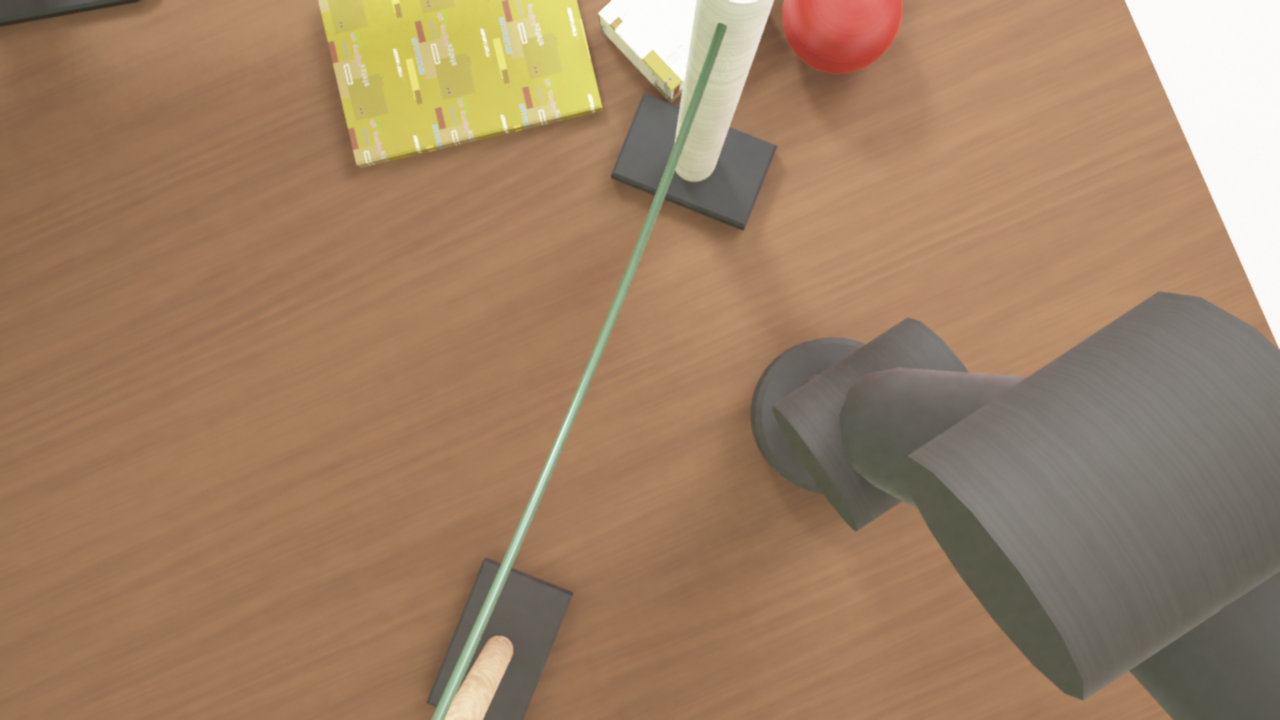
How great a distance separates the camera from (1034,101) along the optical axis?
67.7 cm

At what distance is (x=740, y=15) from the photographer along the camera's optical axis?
0.36 meters

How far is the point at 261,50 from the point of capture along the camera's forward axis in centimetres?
67.7

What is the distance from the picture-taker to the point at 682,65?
2.126ft

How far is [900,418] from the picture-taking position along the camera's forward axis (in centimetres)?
38.7

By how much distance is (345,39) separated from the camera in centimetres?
66.7

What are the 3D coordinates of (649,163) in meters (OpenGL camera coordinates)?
(0.006, 0.132, -0.661)

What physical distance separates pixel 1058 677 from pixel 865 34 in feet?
1.48

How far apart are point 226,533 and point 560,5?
1.391 ft

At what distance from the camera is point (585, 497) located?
2.201 ft

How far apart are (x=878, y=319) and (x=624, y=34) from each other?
0.839ft

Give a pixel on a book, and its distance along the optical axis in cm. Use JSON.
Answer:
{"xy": [455, 70], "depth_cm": 66.7}

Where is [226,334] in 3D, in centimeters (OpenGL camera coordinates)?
(-28.2, 1.7, -67.3)

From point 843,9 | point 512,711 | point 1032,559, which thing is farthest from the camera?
point 512,711

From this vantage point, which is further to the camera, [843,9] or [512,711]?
[512,711]

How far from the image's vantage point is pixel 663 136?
661mm

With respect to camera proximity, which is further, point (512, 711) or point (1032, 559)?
point (512, 711)

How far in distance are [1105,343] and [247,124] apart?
1.936 ft
